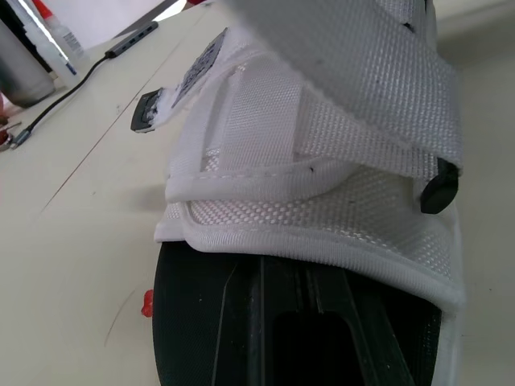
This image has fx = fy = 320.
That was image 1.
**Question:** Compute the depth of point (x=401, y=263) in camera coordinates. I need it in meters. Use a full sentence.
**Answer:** From the lens, point (x=401, y=263) is about 0.063m away.

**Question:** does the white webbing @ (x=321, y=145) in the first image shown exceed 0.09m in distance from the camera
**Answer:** Nope

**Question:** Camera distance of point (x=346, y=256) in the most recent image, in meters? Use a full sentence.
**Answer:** Relative to the camera, point (x=346, y=256) in the most recent image sits at a depth of 0.061m.

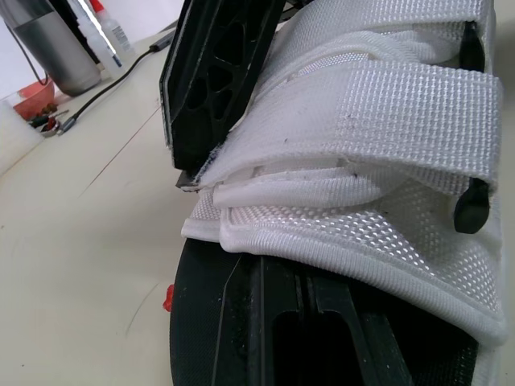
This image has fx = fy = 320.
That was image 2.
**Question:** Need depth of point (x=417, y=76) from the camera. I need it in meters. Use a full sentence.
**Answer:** As far as I can tell, point (x=417, y=76) is 0.064m from the camera.

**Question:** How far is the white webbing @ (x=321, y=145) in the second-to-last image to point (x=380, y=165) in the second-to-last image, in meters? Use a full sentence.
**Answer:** distance from the white webbing @ (x=321, y=145) in the second-to-last image to point (x=380, y=165) in the second-to-last image is roughly 0.013m

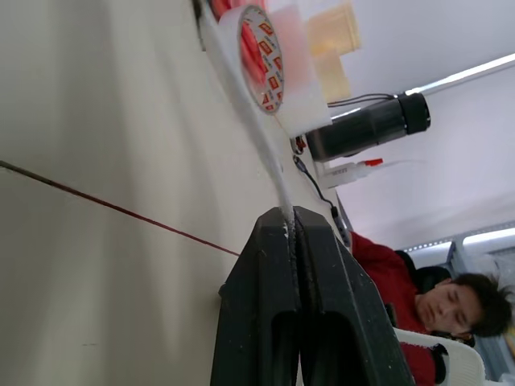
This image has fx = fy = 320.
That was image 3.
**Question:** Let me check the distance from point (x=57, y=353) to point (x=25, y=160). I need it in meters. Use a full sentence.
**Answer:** A straight line from point (x=57, y=353) to point (x=25, y=160) would be 0.049m long.

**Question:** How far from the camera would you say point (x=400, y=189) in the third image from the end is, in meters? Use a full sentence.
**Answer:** The distance between the camera and point (x=400, y=189) in the third image from the end comes out to 0.070m.

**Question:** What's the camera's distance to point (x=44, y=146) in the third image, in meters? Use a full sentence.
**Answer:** Looking through the camera, point (x=44, y=146) in the third image is about 0.087m away.

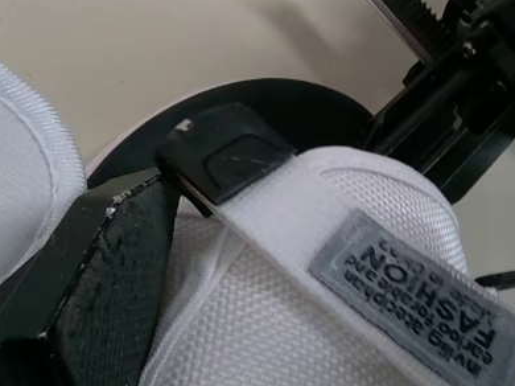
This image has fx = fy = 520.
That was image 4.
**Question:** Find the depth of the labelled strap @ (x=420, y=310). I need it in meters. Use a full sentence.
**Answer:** The depth of the labelled strap @ (x=420, y=310) is 0.084m.

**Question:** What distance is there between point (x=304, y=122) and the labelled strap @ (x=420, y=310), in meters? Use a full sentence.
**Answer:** The distance separating point (x=304, y=122) and the labelled strap @ (x=420, y=310) is roughly 0.080m.

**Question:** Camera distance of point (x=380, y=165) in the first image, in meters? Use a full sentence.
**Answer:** As far as I can tell, point (x=380, y=165) in the first image is 0.065m from the camera.

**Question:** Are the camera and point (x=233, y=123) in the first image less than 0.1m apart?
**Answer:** Yep

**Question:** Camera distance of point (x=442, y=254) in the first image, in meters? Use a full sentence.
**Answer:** In camera coordinates, point (x=442, y=254) in the first image has a depth of 0.073m.

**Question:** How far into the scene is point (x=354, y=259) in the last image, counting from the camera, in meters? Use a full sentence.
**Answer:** Measured from the camera, point (x=354, y=259) in the last image is 0.087m away.

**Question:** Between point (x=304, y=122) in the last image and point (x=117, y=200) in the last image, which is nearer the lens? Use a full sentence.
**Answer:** Looking at point (x=117, y=200) in the last image and point (x=304, y=122) in the last image, the camera sits closer to point (x=117, y=200) in the last image.

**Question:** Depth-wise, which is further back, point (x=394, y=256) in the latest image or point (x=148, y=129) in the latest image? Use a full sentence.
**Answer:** Measured from the camera, the farther of point (x=394, y=256) in the latest image and point (x=148, y=129) in the latest image is point (x=148, y=129) in the latest image.

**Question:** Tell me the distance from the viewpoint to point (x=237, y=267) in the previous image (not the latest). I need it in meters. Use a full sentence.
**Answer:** The distance between the camera and point (x=237, y=267) in the previous image (not the latest) comes out to 0.071m.

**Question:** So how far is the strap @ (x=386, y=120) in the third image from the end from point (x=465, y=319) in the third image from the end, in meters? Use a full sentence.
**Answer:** Point (x=465, y=319) in the third image from the end lies at a distance from the strap @ (x=386, y=120) in the third image from the end of about 0.044m.

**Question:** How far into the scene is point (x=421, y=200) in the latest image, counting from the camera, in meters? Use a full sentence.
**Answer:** The distance between the camera and point (x=421, y=200) in the latest image comes out to 0.097m.

